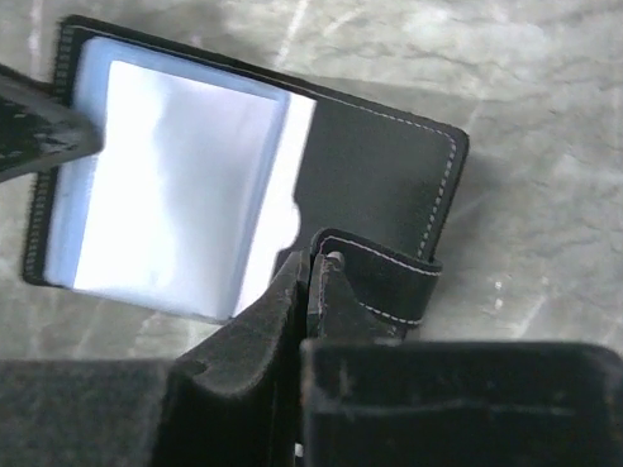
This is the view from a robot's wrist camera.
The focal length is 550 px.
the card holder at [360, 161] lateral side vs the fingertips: Right
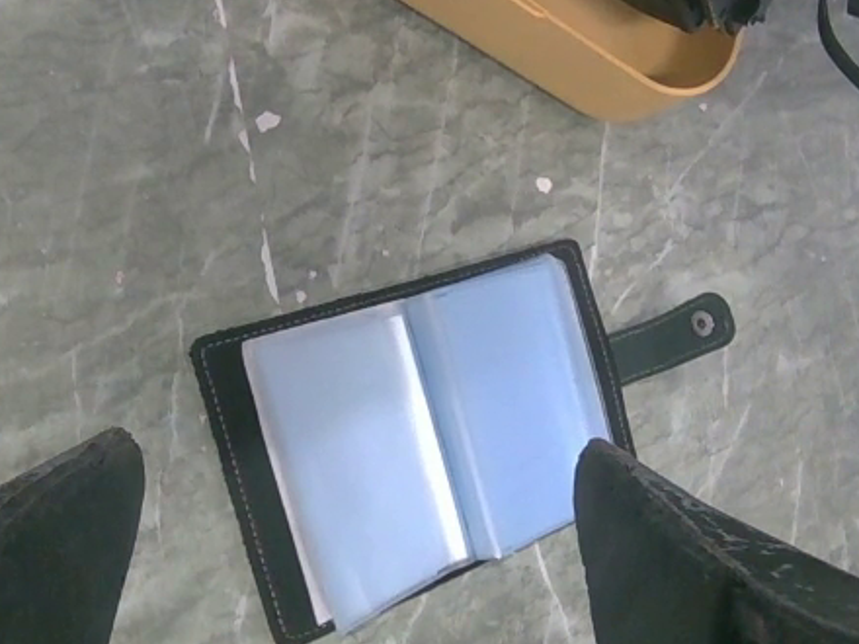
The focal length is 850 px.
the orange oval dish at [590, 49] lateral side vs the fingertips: Right
